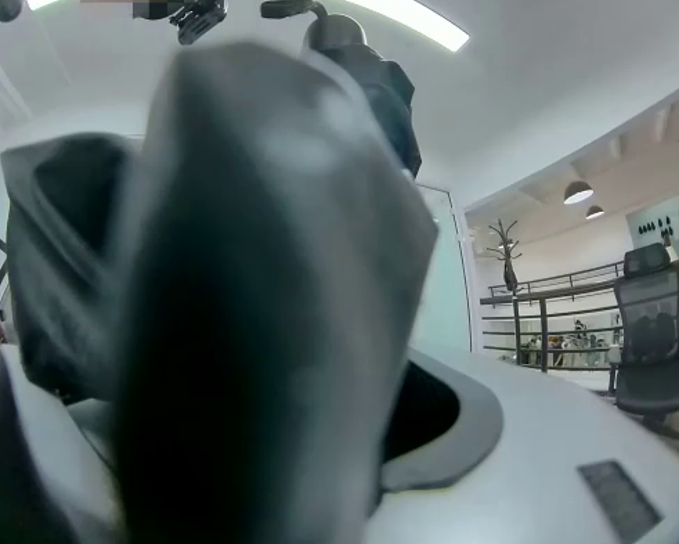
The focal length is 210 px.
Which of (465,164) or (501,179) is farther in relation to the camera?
(465,164)

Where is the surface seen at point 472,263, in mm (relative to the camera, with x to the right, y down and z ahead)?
(1459, -50, 2125)

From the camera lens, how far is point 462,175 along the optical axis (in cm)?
211.9

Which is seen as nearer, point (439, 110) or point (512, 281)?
point (512, 281)

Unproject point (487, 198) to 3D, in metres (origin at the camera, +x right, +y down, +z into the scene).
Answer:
(1.635, -0.737, 1.948)

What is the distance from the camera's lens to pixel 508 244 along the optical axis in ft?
5.576

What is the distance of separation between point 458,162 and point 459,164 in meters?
0.027

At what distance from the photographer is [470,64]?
134.0cm

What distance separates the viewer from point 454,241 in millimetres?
2141

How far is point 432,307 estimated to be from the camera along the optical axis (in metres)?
1.896

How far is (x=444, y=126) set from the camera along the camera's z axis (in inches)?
84.23

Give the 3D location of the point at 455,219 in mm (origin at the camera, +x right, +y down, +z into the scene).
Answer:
(1332, -558, 2181)

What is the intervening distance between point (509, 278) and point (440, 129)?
196.2cm

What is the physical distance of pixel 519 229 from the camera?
2.221 metres

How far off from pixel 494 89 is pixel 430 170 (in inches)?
49.06

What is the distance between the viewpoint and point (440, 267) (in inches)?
78.81

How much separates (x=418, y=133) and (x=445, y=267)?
1596 millimetres

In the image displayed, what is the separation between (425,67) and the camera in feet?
4.691

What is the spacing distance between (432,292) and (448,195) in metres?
1.181

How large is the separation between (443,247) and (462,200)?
686 millimetres
